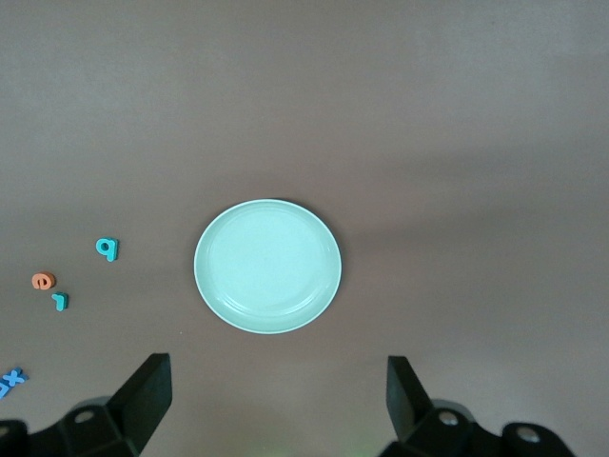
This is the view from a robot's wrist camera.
Straight-line range from the fingertips to the mint-green plate at [267, 257]: three hundred fifty-six millimetres.
